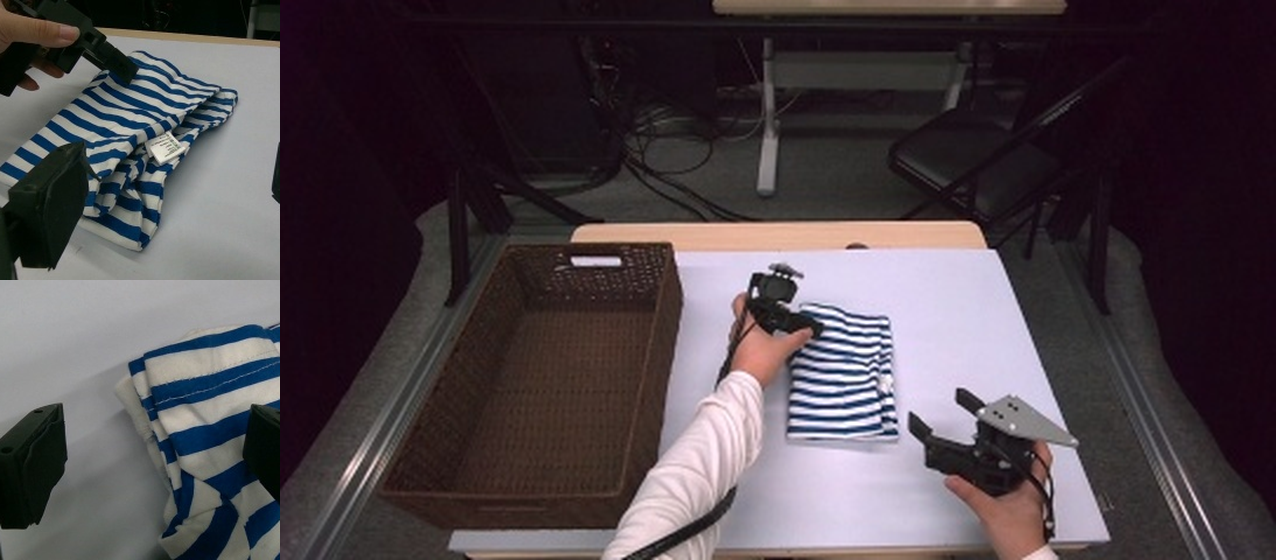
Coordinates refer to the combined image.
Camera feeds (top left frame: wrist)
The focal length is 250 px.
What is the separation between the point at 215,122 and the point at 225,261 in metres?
0.128

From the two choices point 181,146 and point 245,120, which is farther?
point 245,120

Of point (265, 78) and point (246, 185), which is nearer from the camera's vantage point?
point (246, 185)

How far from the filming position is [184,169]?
218 millimetres

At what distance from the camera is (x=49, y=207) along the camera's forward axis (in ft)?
0.223

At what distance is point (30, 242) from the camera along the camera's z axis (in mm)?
67

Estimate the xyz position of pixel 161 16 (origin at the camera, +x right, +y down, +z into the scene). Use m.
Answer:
(0.170, -0.962, 1.965)

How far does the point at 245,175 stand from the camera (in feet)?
0.667

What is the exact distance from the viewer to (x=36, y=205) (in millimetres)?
64

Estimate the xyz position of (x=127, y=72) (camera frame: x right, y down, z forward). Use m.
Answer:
(-0.013, -0.073, 0.276)

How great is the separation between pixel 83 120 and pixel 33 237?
19.2 cm

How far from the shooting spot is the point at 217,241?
166 mm

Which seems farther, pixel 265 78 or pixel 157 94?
pixel 265 78

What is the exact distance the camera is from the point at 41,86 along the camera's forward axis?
37.7 centimetres

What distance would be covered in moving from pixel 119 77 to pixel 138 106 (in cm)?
4.4

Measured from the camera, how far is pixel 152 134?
197 millimetres

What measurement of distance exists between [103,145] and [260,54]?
0.972ft
